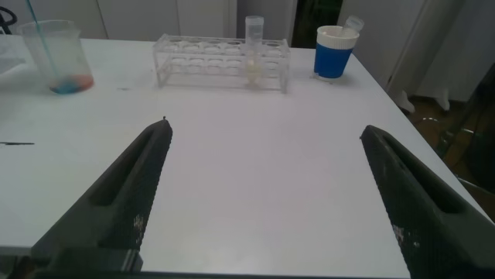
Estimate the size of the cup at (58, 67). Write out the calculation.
Actual span ≈ 12.0 cm
Edge pixels: (46, 21), (66, 93)
Span in pixels = √((66 - 46)² + (93 - 21)²) = 75 px
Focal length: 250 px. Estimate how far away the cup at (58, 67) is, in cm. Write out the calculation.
Distance = focal length × actual span / span in pixels = 250 × 12.0 / 75 = 40.0 cm
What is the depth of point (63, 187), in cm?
28.0
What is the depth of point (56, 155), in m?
0.32
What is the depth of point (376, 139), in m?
0.11
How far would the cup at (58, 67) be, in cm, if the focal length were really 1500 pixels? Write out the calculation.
Distance = focal length × actual span / span in pixels = 1500 × 12.0 / 75 = 240.0 cm
